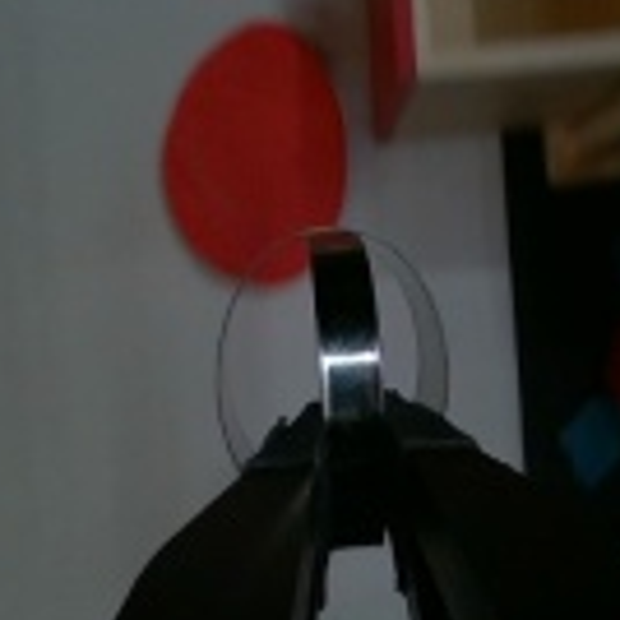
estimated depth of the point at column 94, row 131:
10.8 inches
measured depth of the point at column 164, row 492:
10.6 inches
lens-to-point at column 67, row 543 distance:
10.6 inches
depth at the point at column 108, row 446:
10.6 inches
